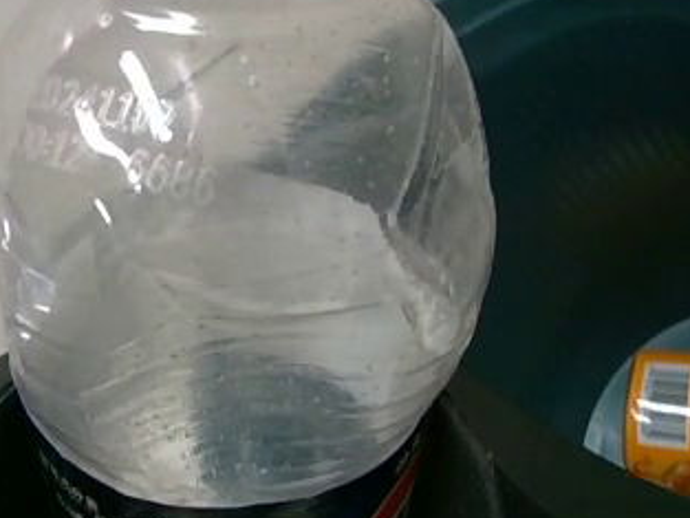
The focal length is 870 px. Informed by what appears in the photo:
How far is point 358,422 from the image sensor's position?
0.307 feet

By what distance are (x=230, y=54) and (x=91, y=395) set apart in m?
0.038

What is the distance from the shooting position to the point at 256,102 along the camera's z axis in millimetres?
80

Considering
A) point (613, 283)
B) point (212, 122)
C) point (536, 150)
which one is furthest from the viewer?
point (613, 283)

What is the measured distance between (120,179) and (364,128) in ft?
0.079

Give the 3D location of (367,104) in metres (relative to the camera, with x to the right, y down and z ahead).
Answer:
(0.002, -0.015, 0.085)

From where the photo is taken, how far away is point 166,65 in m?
0.080

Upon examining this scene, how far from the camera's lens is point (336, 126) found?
83 mm

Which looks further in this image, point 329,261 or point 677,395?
point 677,395

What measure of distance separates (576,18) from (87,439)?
0.810 ft

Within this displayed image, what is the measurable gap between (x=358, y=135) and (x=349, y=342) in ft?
0.069

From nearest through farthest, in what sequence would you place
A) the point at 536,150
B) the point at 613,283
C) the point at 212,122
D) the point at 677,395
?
1. the point at 212,122
2. the point at 536,150
3. the point at 677,395
4. the point at 613,283

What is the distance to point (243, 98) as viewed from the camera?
0.080 m

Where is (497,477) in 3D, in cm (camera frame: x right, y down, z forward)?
(1.4, 2.1, 8.4)

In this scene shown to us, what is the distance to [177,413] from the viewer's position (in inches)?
3.48

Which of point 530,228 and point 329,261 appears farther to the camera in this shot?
point 530,228

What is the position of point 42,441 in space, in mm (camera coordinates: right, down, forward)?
(-35, 21, 98)

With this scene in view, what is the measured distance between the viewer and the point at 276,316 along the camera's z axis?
0.279 feet

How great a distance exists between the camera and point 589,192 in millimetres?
367

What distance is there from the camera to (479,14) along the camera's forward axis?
30.0cm

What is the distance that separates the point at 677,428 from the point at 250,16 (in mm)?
333

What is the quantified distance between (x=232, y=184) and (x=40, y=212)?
2.0cm

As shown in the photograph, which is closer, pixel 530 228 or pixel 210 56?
pixel 210 56
